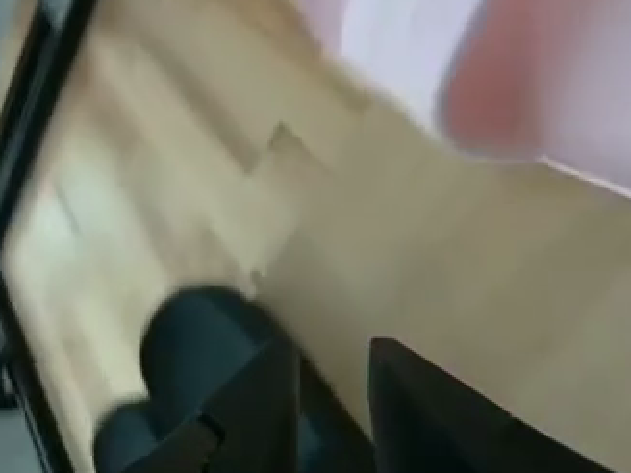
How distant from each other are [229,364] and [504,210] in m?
0.153

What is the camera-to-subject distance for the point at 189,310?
0.347m

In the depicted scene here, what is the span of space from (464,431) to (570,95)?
0.200m

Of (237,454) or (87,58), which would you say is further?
(87,58)

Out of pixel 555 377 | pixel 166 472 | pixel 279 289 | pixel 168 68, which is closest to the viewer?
pixel 166 472

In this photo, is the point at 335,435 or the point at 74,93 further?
the point at 74,93

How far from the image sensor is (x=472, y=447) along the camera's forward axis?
0.219ft

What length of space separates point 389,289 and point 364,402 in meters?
0.054

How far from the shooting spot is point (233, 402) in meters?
0.077

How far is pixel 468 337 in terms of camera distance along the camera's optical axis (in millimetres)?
260

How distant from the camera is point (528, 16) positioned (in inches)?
9.68

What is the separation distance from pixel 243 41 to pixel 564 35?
261 mm

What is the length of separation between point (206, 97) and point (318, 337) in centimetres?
23.5

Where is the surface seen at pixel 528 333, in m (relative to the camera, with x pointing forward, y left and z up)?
(0.243, -0.081, -0.038)

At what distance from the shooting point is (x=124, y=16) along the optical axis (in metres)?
0.559

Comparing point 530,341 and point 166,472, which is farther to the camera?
point 530,341

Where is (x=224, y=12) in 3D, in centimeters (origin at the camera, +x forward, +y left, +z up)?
(46.3, 6.9, 16.6)

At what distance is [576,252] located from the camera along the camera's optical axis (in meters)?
0.235

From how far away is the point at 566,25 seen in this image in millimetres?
239

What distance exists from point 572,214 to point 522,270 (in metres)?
0.028

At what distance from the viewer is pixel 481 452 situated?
0.065m

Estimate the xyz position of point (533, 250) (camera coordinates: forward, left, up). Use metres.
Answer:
(0.246, -0.084, -0.006)

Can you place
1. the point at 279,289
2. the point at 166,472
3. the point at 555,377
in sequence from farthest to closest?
the point at 279,289 > the point at 555,377 > the point at 166,472
